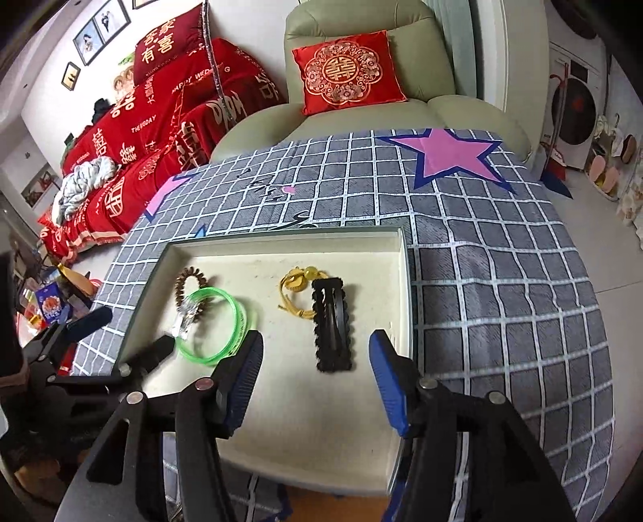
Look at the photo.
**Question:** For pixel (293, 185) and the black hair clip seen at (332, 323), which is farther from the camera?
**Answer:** pixel (293, 185)

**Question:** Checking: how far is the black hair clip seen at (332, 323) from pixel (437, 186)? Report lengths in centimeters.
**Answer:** 22.3

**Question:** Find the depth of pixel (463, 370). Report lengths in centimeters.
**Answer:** 15.7

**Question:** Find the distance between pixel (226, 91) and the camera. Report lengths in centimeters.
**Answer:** 86.8

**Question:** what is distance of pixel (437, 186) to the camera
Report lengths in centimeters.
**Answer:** 27.4

